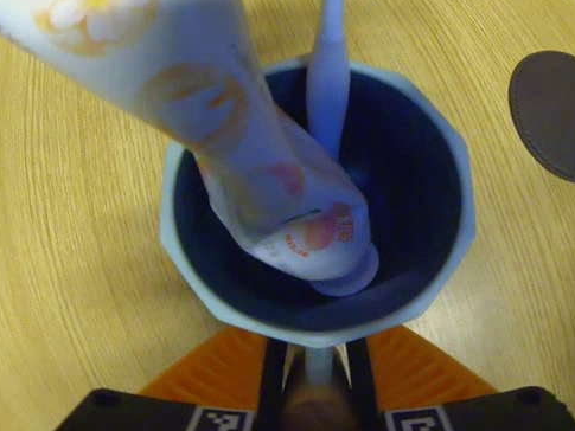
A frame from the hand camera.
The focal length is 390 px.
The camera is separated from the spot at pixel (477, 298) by 17.9 centimeters.
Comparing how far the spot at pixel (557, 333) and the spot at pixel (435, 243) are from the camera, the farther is the spot at pixel (557, 333).
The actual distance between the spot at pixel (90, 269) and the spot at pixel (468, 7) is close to 29.7 centimeters.
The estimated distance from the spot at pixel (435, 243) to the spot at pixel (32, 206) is 21.4 centimeters.
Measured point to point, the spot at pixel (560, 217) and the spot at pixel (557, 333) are 8.0 centimeters apart.
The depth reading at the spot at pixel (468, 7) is 19.6 centimeters.
